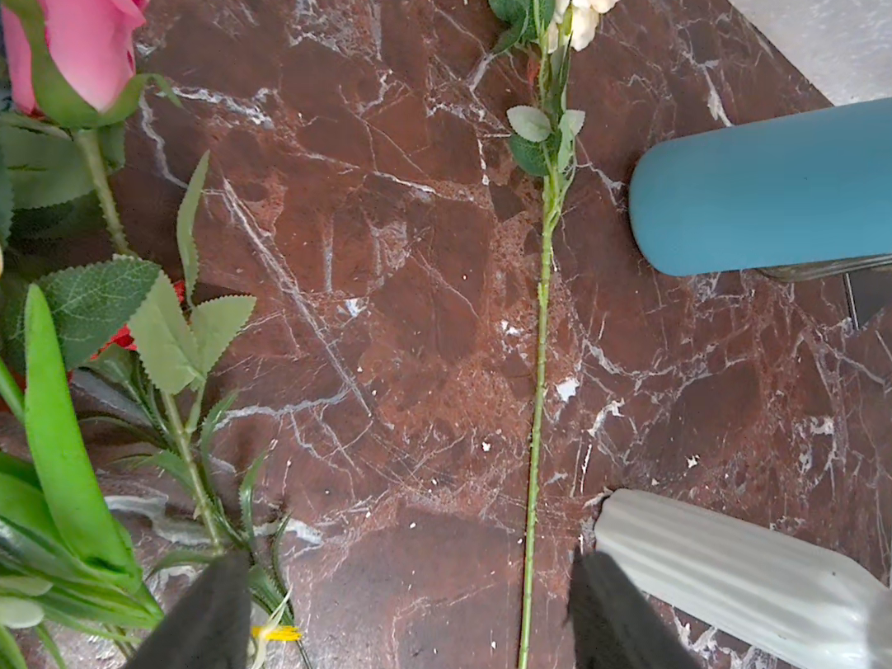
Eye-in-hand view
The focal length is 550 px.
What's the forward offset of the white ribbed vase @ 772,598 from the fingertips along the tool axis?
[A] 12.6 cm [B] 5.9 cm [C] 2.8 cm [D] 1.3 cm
A
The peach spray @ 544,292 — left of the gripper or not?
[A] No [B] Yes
A
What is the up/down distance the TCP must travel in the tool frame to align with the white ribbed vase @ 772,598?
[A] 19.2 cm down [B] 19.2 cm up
A
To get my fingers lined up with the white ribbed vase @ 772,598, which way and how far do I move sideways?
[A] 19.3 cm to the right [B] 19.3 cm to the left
A
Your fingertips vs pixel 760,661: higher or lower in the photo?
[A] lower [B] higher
B
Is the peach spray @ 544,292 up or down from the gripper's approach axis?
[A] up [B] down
B
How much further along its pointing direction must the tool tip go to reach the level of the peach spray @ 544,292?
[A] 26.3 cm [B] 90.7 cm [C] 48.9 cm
A
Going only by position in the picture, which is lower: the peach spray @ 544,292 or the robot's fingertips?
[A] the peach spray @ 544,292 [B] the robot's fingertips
B
